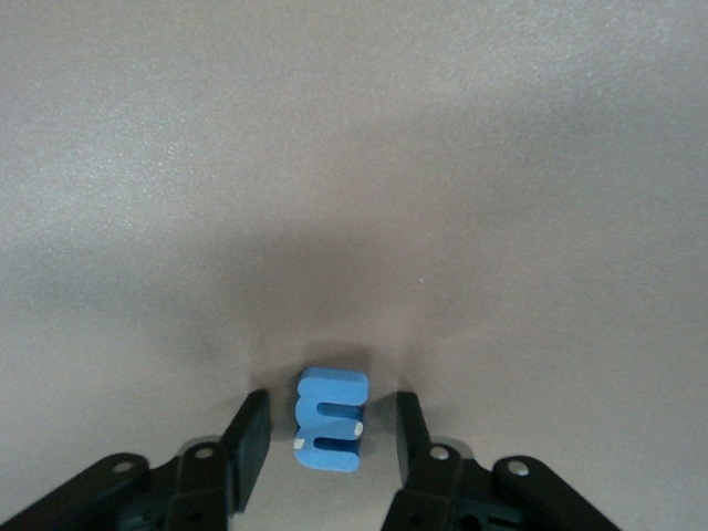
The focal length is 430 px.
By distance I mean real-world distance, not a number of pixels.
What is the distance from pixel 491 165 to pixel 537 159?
1.4cm

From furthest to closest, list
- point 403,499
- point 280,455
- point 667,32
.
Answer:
point 280,455, point 667,32, point 403,499

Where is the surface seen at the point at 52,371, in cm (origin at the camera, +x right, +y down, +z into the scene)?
(-10.9, 3.6, 15.2)

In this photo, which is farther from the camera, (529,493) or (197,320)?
(197,320)

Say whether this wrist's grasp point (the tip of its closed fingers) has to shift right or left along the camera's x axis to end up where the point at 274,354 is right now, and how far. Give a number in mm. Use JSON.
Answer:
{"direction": "left", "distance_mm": 18}

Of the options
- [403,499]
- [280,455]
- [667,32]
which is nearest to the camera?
[403,499]

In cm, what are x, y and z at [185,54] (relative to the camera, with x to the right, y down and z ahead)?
(-5.1, -6.3, 12.5)

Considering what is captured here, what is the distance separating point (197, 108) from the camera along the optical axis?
0.423 feet

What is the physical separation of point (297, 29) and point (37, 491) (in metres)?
0.193

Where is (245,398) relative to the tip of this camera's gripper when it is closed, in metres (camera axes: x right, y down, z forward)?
(-0.030, -0.016, -0.012)

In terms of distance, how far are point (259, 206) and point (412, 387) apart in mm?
80

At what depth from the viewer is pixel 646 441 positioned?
0.502 ft

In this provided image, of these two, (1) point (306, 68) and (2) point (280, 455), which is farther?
(2) point (280, 455)

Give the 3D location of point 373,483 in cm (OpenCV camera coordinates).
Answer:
(0.6, 8.0, 16.0)

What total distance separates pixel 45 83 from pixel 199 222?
0.198 feet

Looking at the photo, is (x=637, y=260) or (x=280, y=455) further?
(x=280, y=455)

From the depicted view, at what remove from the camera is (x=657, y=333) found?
0.143 metres

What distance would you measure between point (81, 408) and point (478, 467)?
0.140 m

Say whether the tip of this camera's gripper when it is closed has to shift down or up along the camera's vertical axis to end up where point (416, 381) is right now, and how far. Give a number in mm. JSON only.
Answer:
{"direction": "up", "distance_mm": 24}

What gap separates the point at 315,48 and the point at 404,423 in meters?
0.117

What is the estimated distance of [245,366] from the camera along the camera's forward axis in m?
0.150

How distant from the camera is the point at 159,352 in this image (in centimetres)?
14.9

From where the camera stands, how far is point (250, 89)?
12.7 cm

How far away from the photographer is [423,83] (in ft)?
0.412

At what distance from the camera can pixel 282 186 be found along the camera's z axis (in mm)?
134

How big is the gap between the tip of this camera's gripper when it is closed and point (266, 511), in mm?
40

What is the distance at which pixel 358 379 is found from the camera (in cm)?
14.4
